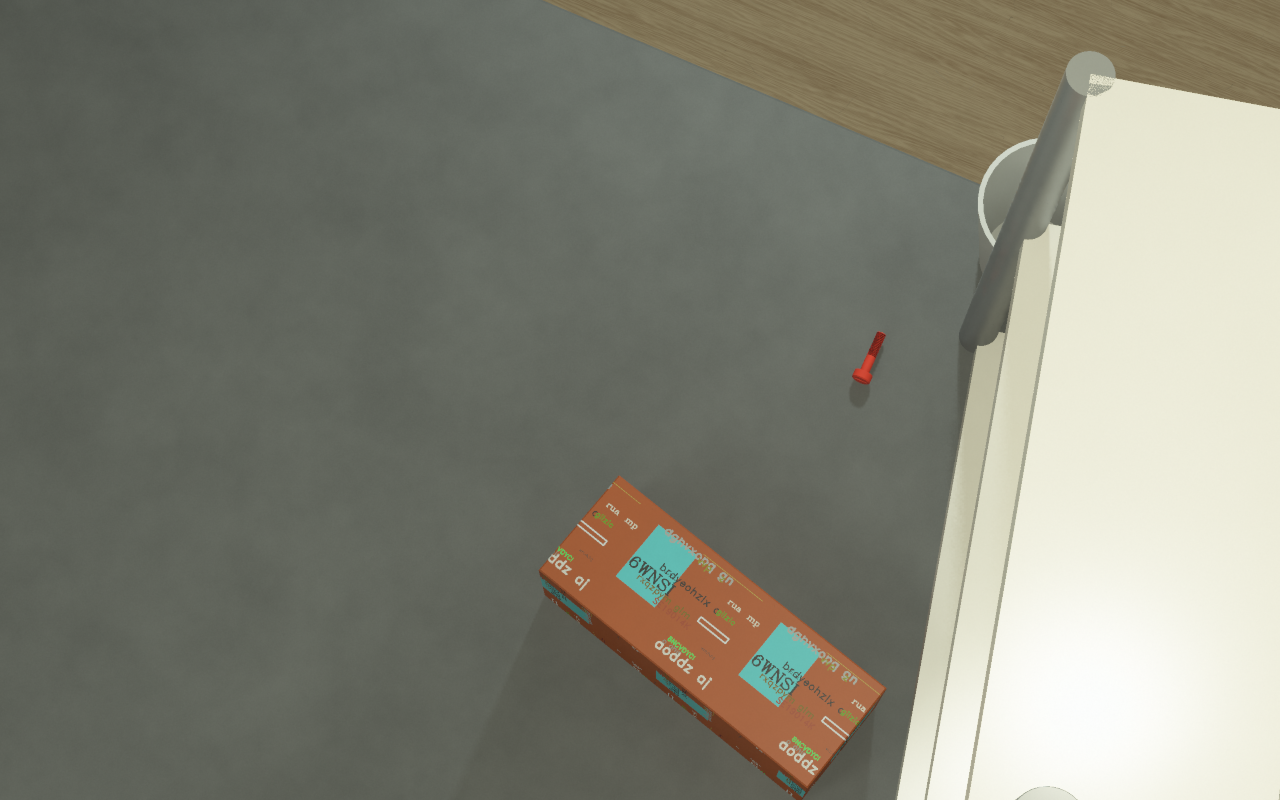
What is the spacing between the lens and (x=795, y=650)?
1.27 metres

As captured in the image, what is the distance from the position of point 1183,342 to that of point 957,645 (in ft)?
0.73

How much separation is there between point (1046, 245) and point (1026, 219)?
0.03m

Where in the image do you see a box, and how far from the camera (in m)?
(710, 638), 1.273 m

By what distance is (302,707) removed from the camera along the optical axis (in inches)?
52.63

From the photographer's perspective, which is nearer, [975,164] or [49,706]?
[49,706]

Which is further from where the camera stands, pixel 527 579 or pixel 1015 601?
pixel 527 579

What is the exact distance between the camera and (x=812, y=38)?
7.488 feet

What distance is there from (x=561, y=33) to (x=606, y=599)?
38.1 cm

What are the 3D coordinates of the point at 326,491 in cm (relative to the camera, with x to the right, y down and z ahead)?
(-18.5, 5.4, 137.2)

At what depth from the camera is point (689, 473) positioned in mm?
1373

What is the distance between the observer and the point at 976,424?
4.475 feet

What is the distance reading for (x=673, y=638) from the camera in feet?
4.18

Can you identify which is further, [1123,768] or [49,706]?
[49,706]

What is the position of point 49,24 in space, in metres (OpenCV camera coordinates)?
(-0.369, -0.235, 1.456)

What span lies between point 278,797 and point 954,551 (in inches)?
16.20

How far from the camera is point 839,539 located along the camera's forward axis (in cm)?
136.1

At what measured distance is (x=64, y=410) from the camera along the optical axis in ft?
4.55
